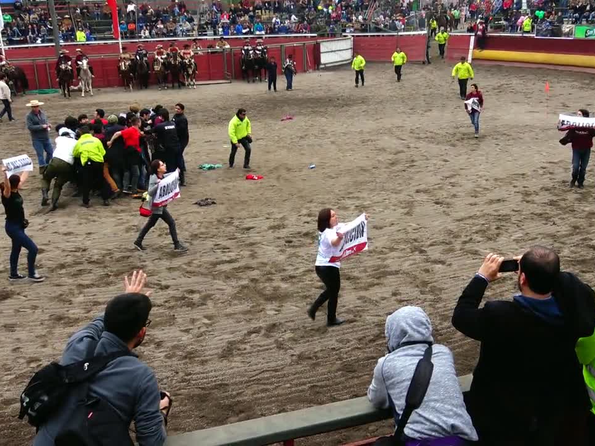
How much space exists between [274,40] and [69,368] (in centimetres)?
3841

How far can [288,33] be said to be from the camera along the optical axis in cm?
4194

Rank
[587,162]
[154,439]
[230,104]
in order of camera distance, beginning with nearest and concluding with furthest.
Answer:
[154,439] → [587,162] → [230,104]

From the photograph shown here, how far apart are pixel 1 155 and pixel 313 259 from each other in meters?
11.9

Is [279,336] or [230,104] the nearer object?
[279,336]

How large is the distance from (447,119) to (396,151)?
4.81 metres

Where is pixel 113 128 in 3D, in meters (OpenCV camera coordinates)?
(-4.12, -2.12, 14.43)

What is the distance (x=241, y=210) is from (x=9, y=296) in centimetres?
478

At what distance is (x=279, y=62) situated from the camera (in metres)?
34.7

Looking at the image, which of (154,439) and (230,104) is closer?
(154,439)

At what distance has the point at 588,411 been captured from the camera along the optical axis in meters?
3.51

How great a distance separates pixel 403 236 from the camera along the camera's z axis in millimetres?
10796

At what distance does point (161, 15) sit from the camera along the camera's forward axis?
4277 cm

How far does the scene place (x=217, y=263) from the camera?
33.5 ft

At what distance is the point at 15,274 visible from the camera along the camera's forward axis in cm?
984

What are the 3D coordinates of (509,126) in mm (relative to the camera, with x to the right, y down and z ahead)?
(6490, -2975, 19164)

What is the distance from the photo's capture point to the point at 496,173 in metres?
14.2

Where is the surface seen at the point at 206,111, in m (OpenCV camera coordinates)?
(-3.41, -4.22, 24.07)

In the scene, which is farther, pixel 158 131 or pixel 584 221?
pixel 158 131

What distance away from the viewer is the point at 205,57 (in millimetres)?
32809

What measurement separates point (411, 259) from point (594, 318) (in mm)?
6565

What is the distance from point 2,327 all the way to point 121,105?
18.6 m

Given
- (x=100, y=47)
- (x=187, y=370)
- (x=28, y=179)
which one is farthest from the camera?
(x=100, y=47)
